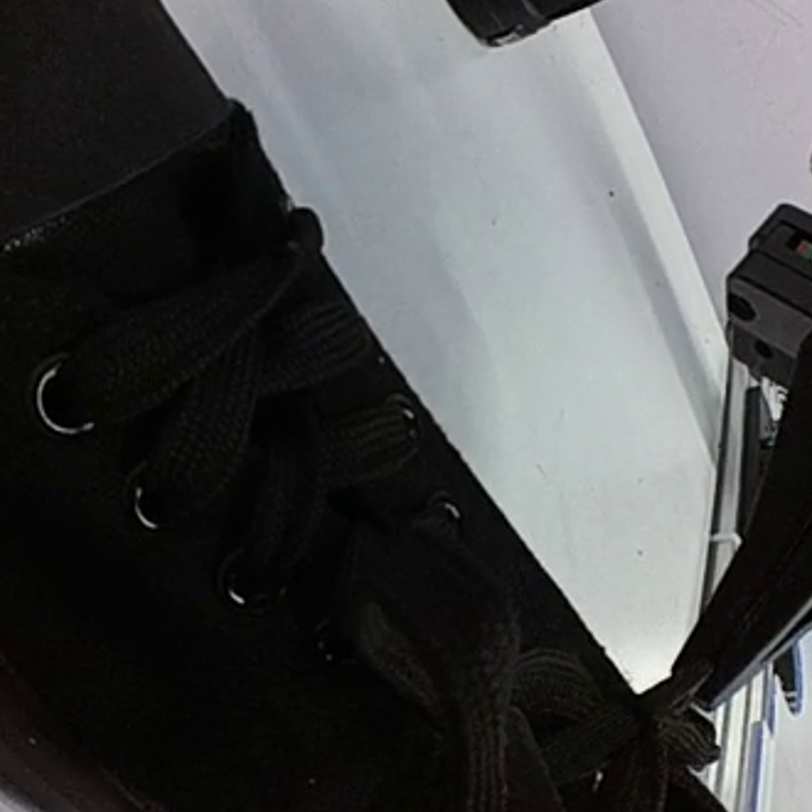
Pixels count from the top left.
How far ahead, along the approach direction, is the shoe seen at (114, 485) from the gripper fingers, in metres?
0.006 metres

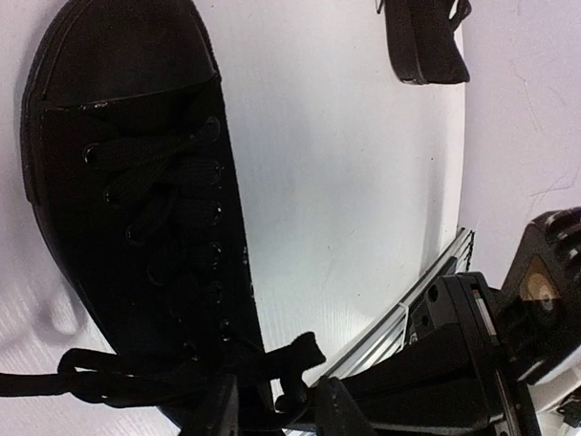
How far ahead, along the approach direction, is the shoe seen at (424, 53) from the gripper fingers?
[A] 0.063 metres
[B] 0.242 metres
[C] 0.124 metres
B

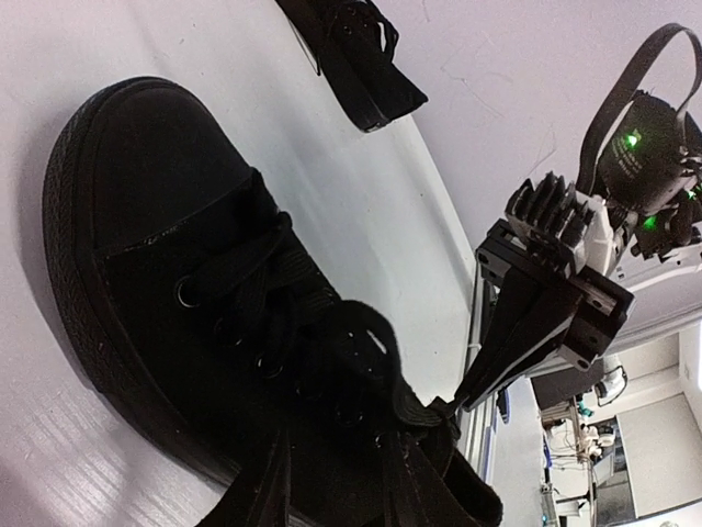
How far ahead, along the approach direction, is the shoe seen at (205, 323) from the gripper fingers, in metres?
0.017 metres

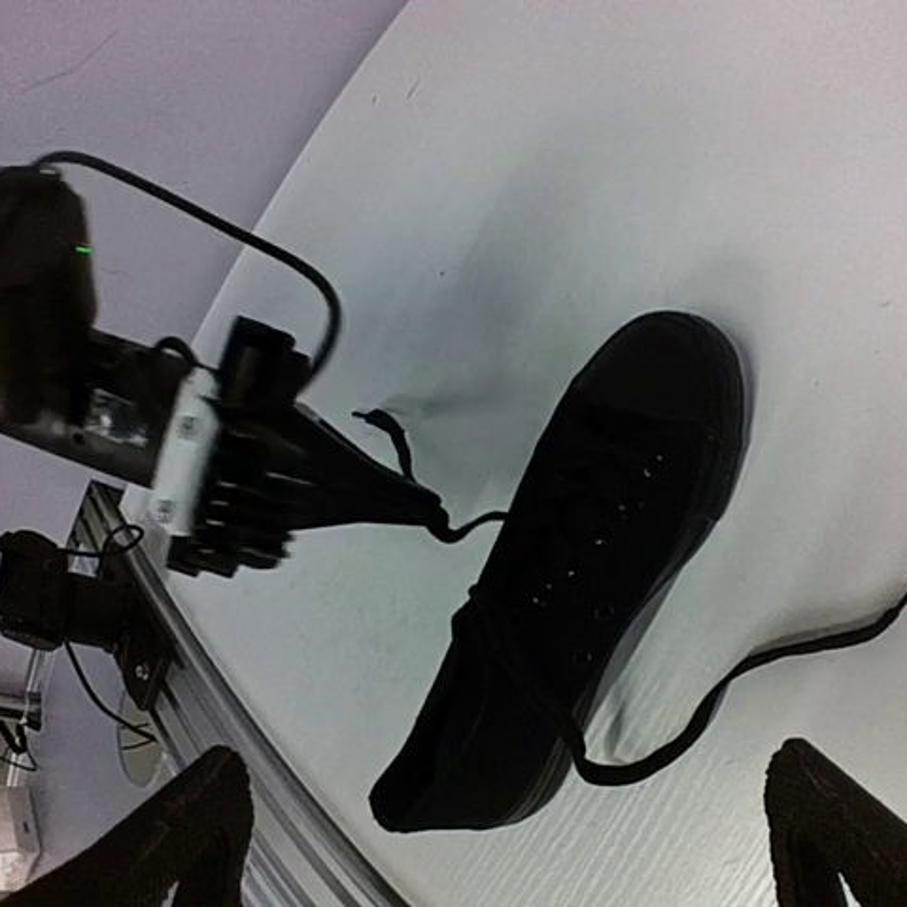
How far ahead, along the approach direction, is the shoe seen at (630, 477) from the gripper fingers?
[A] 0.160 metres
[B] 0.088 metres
A

